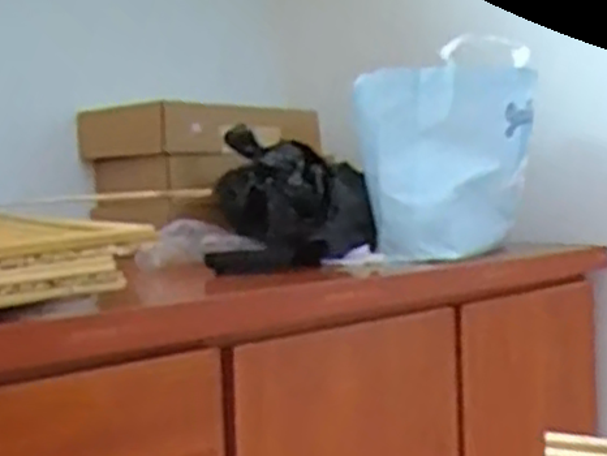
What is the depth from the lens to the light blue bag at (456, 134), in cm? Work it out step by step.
Opposite edges: (455, 37), (455, 259)
True size across the view ≈ 30.5 cm
Size in the image = 259 - 37 = 222 px
Focal length ≈ 860 px
Depth = focal length × true size / size in the image = 860 × 30.5 / 222 = 118.2 cm
